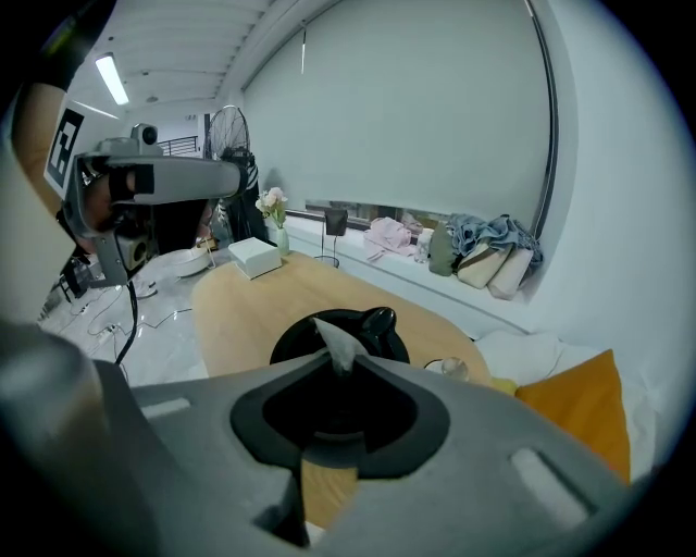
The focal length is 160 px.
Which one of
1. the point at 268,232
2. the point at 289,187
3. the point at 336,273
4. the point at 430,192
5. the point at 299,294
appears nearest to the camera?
the point at 299,294

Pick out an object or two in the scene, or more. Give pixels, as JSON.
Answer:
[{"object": "tea bag", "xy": [333, 342]}, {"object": "teapot", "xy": [370, 327]}]

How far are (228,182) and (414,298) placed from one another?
3.101 ft

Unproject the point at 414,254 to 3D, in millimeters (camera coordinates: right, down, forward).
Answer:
(395, -125, 909)

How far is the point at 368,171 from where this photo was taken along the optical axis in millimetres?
1046

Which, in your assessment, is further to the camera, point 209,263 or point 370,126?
point 209,263

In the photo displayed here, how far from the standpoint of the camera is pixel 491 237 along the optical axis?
0.533m

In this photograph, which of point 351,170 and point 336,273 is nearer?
point 336,273

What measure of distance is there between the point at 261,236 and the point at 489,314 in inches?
95.41

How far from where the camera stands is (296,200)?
1.679 metres

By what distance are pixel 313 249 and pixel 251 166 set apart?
129.1cm

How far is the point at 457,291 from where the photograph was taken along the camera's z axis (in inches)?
27.25

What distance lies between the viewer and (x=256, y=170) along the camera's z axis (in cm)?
160.6

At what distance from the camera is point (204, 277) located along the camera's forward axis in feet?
1.779

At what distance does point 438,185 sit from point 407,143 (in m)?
0.324

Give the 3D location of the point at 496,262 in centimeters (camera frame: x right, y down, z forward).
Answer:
(63.0, -5.4, 54.9)

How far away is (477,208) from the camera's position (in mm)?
723

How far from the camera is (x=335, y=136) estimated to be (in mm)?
1057
